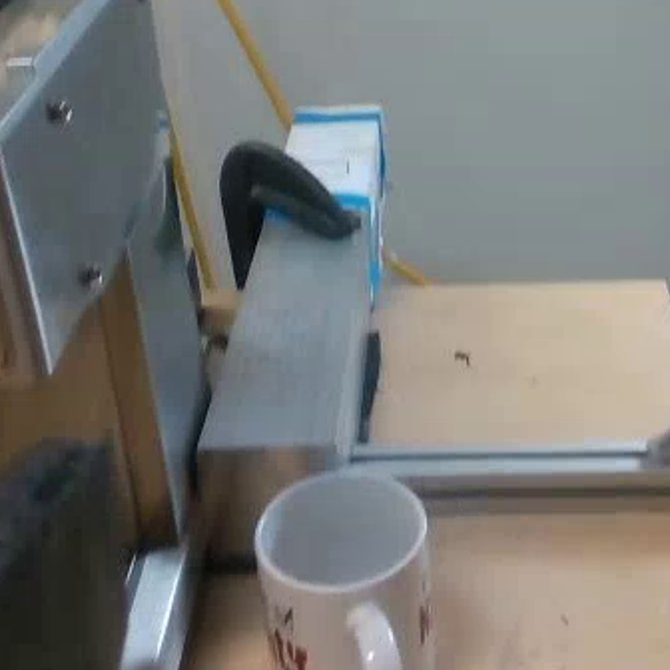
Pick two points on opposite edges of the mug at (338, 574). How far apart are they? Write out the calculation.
True size ≈ 7.9 cm
Endpoints: (257, 578), (428, 570)
Size in the image = √((428 - 257)² + (578 - 570)²) = 171 px
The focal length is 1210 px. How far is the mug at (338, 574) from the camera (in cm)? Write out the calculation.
Distance = focal length × true size / size in the image = 1210 × 7.9 / 171 = 55.9 cm
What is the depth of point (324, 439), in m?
0.66
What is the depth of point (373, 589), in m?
0.54
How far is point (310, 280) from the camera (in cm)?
81.4
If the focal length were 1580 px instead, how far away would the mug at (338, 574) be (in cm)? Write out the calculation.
Distance = focal length × true size / size in the image = 1580 × 7.9 / 171 = 73.0 cm
